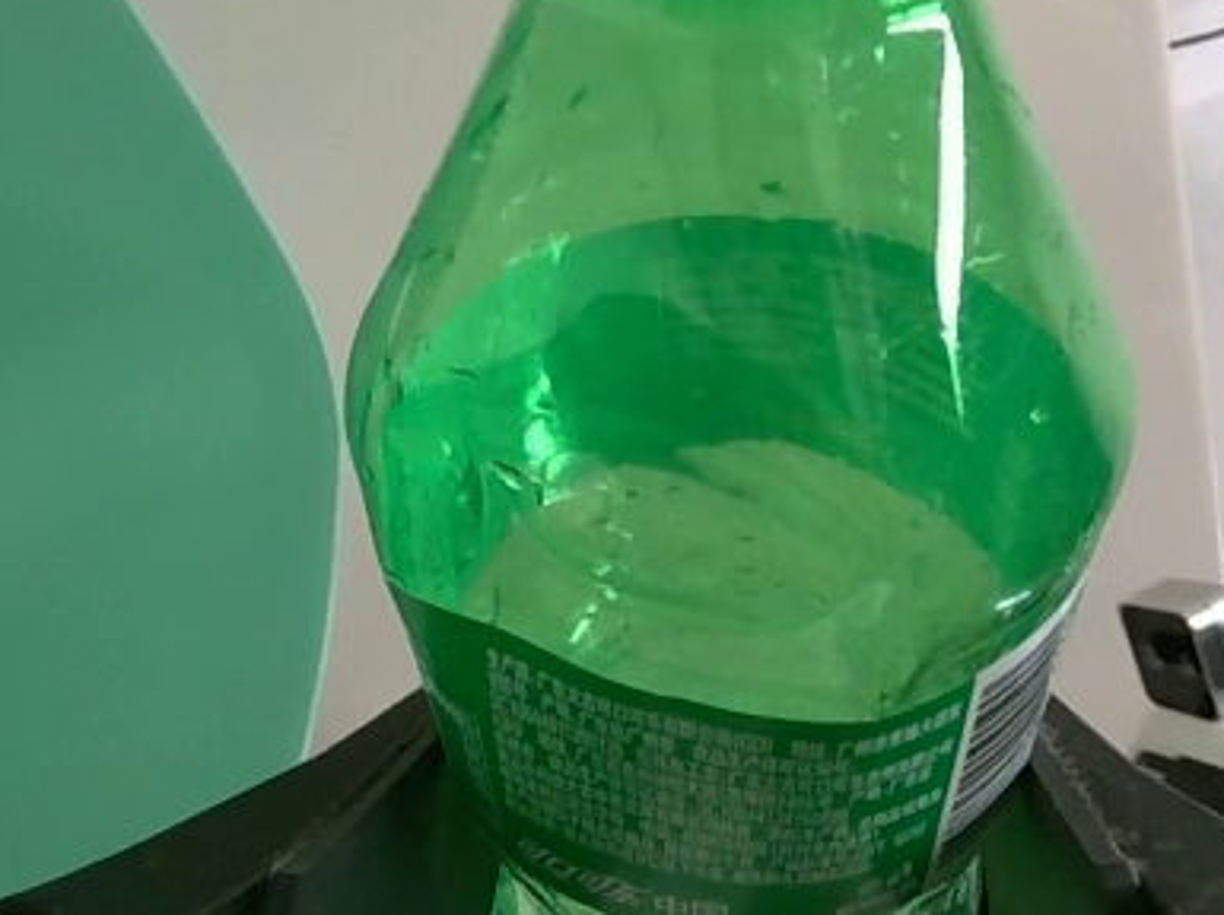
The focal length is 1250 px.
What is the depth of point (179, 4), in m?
0.476
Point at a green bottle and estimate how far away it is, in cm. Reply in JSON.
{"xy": [742, 411], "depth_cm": 7.9}
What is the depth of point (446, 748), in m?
0.115
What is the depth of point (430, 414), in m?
0.082
